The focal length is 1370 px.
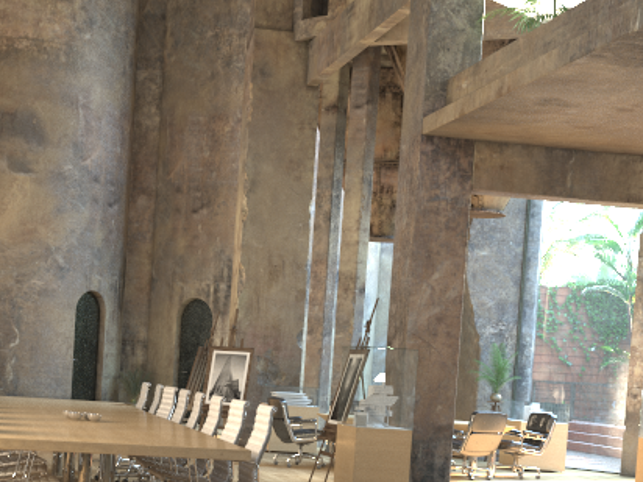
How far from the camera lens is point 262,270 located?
21.7m

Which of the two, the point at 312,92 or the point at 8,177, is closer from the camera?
the point at 312,92

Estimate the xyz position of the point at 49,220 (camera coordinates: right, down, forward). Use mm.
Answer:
(-5420, -408, 27451)

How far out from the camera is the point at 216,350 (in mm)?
20051

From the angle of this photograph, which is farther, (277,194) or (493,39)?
(277,194)

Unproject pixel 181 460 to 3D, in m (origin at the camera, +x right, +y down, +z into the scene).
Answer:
(-1.16, 1.81, 11.25)

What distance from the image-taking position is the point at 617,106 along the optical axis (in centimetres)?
1315

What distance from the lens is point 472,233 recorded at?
72.4ft

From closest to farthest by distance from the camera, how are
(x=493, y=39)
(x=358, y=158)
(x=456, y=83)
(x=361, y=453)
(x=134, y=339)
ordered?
(x=361, y=453), (x=456, y=83), (x=493, y=39), (x=358, y=158), (x=134, y=339)

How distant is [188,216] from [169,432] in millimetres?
19483

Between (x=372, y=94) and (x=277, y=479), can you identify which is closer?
(x=277, y=479)

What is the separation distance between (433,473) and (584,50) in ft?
17.9

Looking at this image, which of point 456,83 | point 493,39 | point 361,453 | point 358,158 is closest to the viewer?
point 361,453

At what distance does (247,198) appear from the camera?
2174 cm

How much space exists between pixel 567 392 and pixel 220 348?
19989 millimetres

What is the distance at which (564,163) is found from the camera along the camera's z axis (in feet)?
50.9

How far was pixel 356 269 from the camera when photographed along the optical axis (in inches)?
832

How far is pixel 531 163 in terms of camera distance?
50.6 feet

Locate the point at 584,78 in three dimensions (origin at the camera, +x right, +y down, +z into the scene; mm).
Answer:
(2196, -1327, 12058)

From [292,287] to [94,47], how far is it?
8.94m

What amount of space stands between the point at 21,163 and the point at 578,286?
682 inches

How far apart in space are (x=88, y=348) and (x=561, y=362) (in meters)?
14.9

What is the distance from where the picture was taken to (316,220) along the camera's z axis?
912 inches
